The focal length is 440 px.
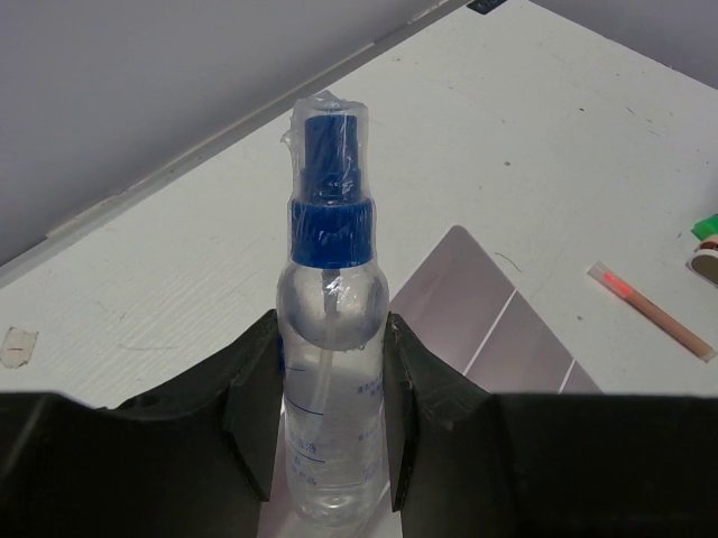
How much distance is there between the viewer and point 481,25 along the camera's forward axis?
63.9 centimetres

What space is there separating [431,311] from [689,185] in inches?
16.34

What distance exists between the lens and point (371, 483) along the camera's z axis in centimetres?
14.9

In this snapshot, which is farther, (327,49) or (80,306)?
(327,49)

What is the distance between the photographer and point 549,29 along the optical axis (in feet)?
2.15

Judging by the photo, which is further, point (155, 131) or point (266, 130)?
point (266, 130)

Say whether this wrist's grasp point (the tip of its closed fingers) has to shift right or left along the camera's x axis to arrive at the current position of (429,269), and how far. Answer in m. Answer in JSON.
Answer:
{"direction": "right", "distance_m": 0.049}

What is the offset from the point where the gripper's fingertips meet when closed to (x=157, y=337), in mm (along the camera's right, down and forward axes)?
(-135, 31, 171)

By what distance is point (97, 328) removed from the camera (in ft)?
1.04

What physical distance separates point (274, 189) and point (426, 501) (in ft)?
1.22

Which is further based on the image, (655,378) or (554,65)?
(554,65)

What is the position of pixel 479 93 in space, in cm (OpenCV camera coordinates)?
(16.0, -22.3, 54.2)

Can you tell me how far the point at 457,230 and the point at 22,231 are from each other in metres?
0.35

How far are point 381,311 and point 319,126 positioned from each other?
0.05 meters

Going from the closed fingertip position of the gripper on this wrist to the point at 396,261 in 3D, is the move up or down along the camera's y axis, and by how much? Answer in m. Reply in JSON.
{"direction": "up", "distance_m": 0.027}

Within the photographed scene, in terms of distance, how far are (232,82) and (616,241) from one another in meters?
0.41

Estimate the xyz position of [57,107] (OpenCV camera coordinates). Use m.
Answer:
(-0.212, -0.121, 0.316)

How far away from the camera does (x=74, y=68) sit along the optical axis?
0.31m

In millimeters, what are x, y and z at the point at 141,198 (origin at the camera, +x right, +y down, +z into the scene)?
(-185, -66, 390)

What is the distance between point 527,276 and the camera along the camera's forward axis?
395 mm

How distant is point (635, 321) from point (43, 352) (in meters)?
0.47

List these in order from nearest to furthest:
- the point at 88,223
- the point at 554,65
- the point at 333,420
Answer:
the point at 333,420
the point at 88,223
the point at 554,65

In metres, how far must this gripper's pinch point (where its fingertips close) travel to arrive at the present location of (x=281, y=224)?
0.26

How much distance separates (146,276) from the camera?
1.136 ft

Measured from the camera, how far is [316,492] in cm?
14.2

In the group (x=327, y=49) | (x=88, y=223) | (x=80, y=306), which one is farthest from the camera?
(x=327, y=49)

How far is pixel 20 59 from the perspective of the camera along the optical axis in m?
0.28
